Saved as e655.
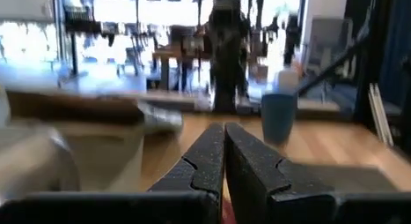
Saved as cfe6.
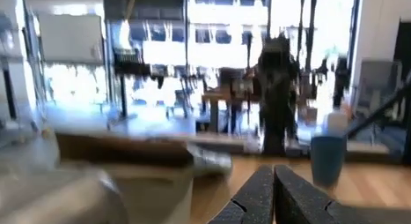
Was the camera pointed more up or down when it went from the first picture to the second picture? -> up
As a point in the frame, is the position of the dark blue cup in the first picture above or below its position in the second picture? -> above
